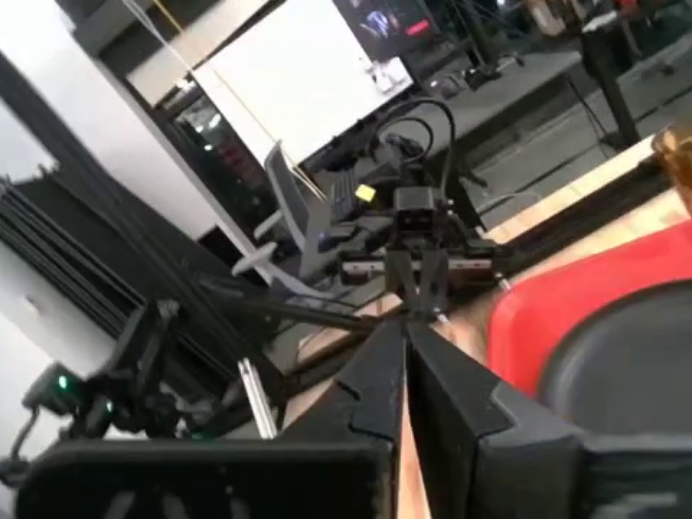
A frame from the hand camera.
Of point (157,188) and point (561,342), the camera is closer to point (561,342).
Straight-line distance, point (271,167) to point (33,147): 2.04 metres.
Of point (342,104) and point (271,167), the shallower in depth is point (271,167).
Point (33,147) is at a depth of 3.13 metres.
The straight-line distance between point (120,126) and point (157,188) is 0.48 metres.
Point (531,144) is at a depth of 3.47 metres.
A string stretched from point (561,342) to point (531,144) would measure 3.34 metres.
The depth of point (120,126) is 3.28 metres.
